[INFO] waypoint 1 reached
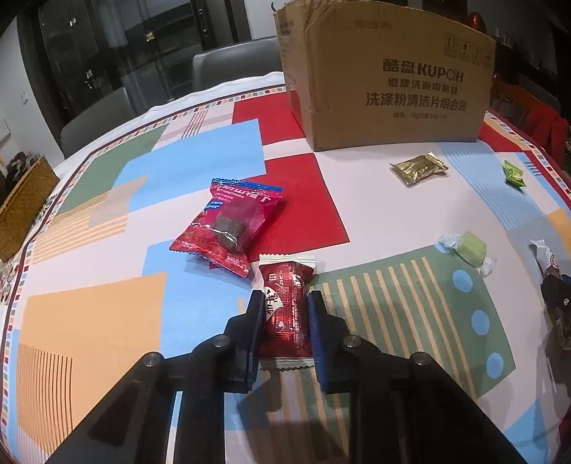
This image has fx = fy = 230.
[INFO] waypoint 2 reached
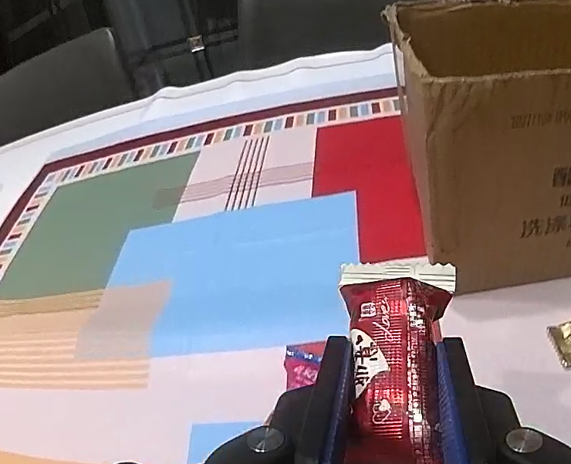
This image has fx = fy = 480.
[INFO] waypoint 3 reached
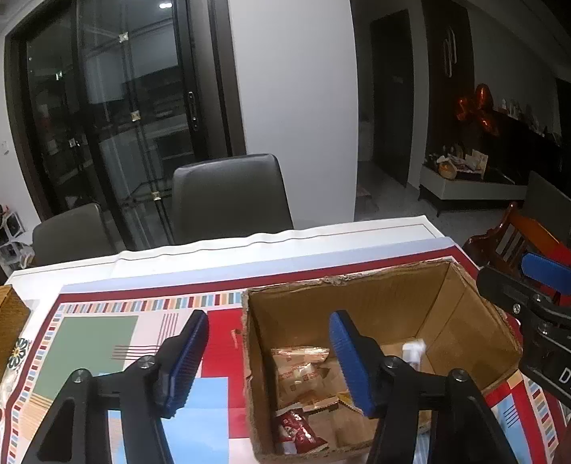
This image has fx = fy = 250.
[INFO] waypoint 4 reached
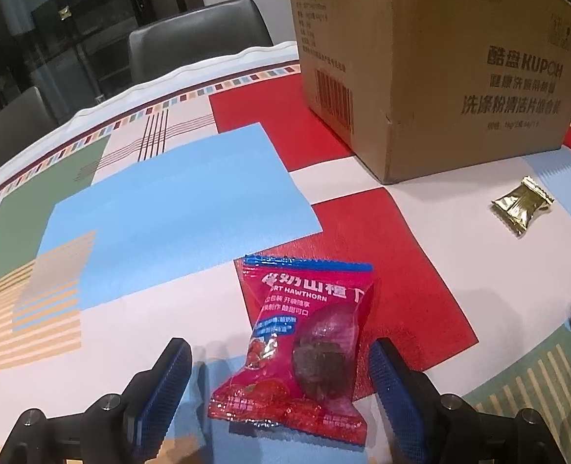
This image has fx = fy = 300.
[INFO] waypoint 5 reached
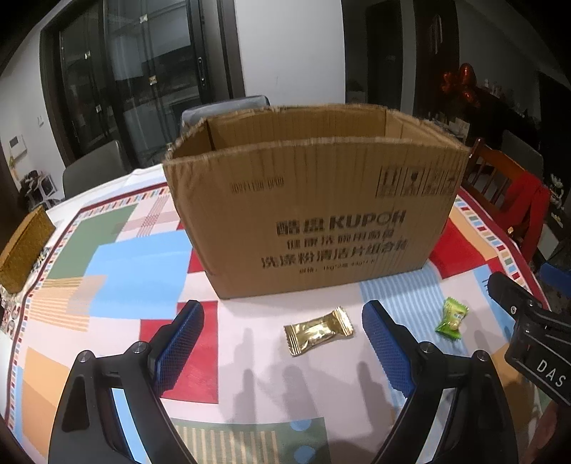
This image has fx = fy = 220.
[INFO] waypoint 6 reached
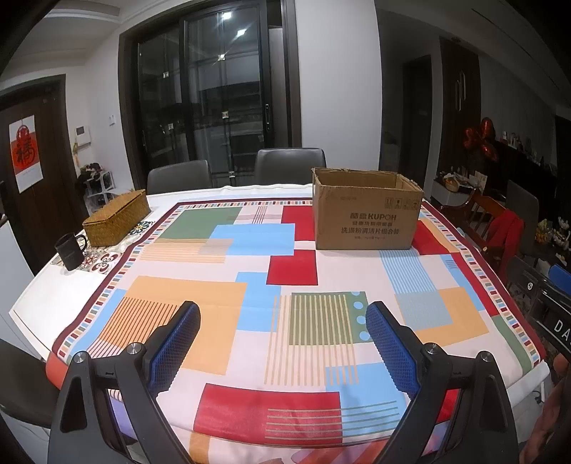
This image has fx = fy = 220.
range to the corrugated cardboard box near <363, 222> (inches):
17.2
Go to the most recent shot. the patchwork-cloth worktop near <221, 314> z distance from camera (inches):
13.8
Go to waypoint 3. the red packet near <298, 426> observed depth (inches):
7.8
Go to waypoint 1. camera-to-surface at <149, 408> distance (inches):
1.7
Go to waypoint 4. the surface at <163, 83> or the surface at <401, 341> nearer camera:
surface at <401, 341>
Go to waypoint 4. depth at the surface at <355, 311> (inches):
4.5
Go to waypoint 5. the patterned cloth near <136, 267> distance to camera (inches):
10.3
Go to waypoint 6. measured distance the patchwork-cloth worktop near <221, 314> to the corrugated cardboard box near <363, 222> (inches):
13.0
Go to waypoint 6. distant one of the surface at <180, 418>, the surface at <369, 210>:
surface at <369, 210>
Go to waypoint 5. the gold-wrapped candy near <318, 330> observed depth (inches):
7.2
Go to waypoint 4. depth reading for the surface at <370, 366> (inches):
4.2
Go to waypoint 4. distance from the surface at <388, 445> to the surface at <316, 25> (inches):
9.7
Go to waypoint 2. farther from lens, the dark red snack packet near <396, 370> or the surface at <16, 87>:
surface at <16, 87>
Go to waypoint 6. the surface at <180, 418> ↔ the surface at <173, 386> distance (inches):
2.1
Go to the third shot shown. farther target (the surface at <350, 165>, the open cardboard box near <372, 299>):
surface at <350, 165>
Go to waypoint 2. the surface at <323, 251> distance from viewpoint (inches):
14.1
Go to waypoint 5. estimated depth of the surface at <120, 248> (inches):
11.7
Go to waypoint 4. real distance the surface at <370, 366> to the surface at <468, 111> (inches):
6.1
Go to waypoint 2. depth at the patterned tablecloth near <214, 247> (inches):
15.7
